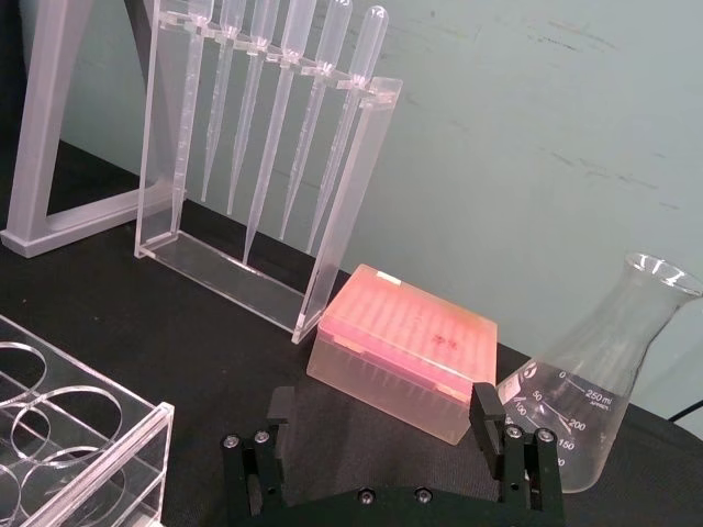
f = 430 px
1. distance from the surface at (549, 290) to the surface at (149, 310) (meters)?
0.605 meters.
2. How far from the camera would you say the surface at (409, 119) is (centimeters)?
64.5 centimeters.
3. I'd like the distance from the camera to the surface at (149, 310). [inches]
12.4 inches.
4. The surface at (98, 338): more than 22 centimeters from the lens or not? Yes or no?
Yes.
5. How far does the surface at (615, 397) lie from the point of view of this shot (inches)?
10.0 inches.
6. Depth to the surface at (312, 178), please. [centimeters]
72.6 centimeters.
